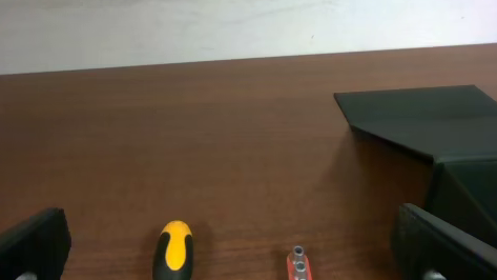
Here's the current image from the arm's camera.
### In this picture, the screwdriver at (173, 255) is left of the gripper or right?
1) right
2) left
2

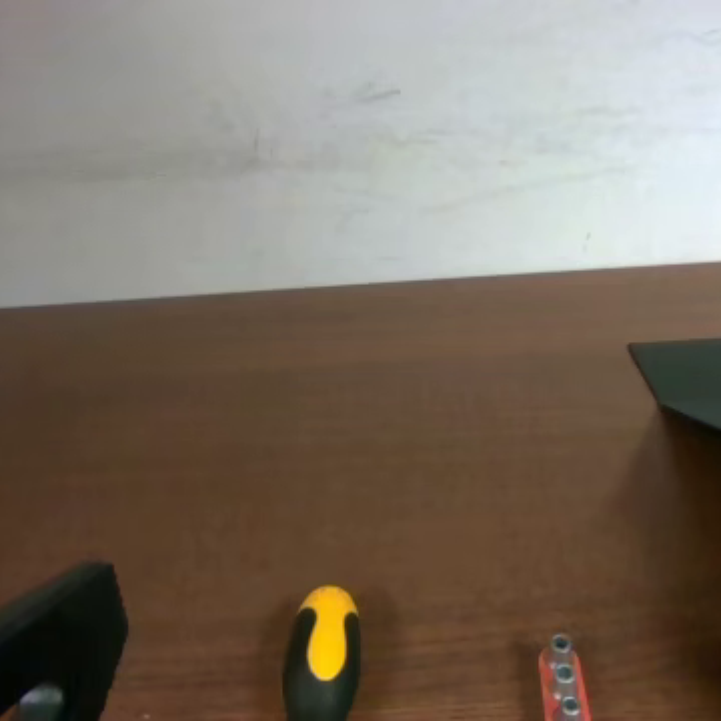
### In this picture, the screwdriver at (323, 653) is left of the gripper or right?
1) right
2) left
2

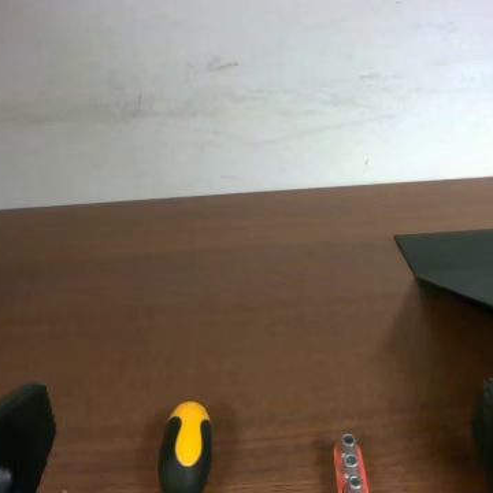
### In this picture, the screwdriver at (186, 445) is left of the gripper or right?
1) left
2) right
1

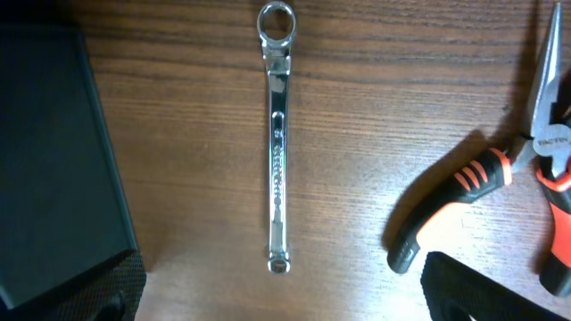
### In this picture, the red pliers at (544, 139) is left of the gripper or right?
1) right
2) left
1

